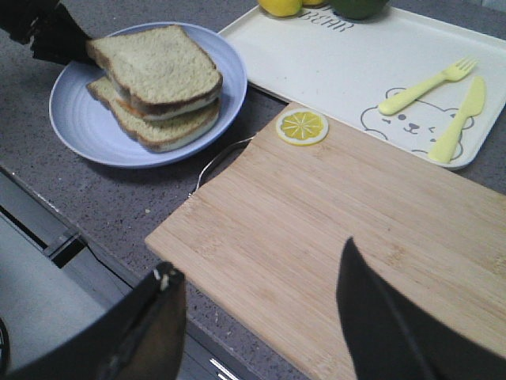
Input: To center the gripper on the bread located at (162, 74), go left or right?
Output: left
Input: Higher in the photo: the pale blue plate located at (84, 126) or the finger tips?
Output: the pale blue plate located at (84, 126)
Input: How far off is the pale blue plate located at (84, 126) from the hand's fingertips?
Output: approximately 416 mm
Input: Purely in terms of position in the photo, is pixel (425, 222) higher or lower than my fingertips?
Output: higher
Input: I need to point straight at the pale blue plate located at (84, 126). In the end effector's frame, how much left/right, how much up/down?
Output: 204 mm left, 32 mm down
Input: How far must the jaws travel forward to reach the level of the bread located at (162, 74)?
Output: approximately 354 mm
